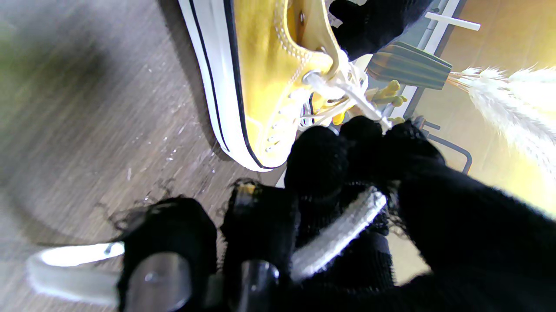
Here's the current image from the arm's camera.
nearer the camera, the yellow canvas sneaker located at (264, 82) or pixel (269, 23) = pixel (269, 23)
